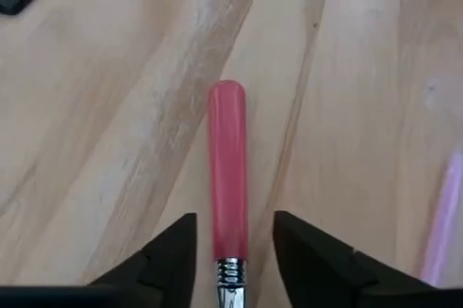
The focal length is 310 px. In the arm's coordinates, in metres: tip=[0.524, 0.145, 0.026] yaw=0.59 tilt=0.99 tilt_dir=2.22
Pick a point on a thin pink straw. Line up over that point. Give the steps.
Thin pink straw: at (441, 232)
Where the gripper would land: (233, 230)
Error right in the picture ~ 0.081 m
Error up in the picture ~ 0.001 m
Picture right, in the arm's axes = (cos(yaw), sin(yaw)) = (cos(0.59), sin(0.59)) = (0.831, 0.556)
Picture up, in the arm's axes = (-sin(yaw), cos(yaw)) = (-0.556, 0.831)
Move = error right * picture right + error up * picture up = 0.081 * (0.831, 0.556) + 0.001 * (-0.556, 0.831) = (0.067, 0.046) m
New position = tip + move = (0.524, 0.145) + (0.067, 0.046) = (0.591, 0.191) m
Distance to move = sqrt(0.067**2 + 0.046**2) = 0.081 m
Lined up to begin with (within 0.02 m)? 0.081 >= 0.02, so no
